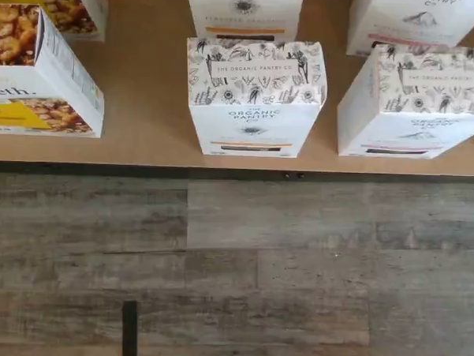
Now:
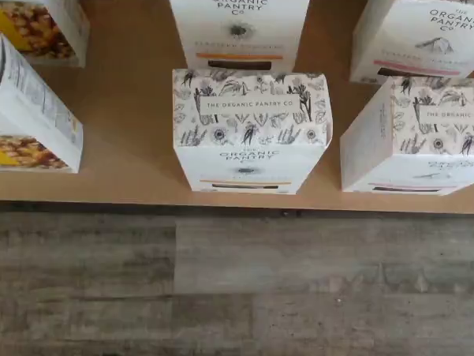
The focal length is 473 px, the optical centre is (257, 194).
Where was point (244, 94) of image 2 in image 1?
[249, 59]
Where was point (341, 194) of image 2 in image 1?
[338, 158]
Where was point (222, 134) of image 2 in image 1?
[230, 94]
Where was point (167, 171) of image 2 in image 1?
[180, 136]
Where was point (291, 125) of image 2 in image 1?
[290, 86]
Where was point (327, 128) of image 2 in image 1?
[322, 89]
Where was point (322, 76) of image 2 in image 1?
[317, 43]
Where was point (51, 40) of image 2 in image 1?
[76, 16]
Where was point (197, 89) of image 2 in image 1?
[209, 55]
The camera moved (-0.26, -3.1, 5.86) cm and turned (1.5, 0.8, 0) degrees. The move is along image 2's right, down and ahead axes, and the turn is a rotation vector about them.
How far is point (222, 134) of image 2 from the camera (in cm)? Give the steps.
In image 1: (230, 94)
Lens distortion: small
Corrected for the turn = (230, 94) rotated by (-1.5, -0.8, 0) degrees = (224, 107)
Parallax in y = 107 - 134 = -27 px
Pixels from centre = 107 - 194 = -87 px
Depth = (focal length * move down - pixels from centre * move ahead) / parallax = (473 * (-3.1) - (-87) * 5.86) / (-27) = (-1466.3 - (-509.82)) / (-27) = -956.48 / (-27) = 35.4 cm
